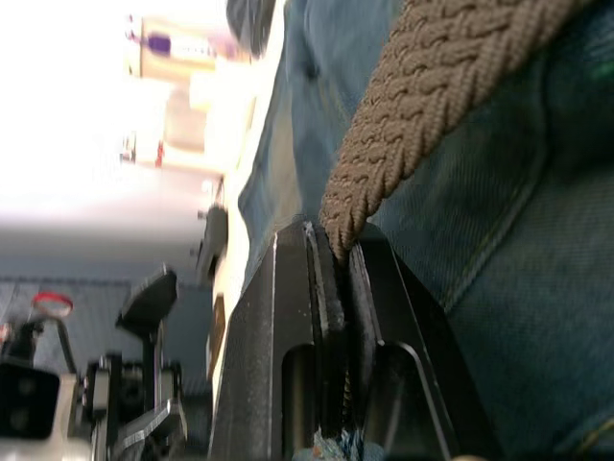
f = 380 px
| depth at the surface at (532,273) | 8.4 cm |
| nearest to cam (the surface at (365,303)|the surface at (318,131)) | The surface at (365,303) |
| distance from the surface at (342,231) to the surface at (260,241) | 39.0 cm |
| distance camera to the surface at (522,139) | 8.4 cm |
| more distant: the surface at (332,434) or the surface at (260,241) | The surface at (260,241) |
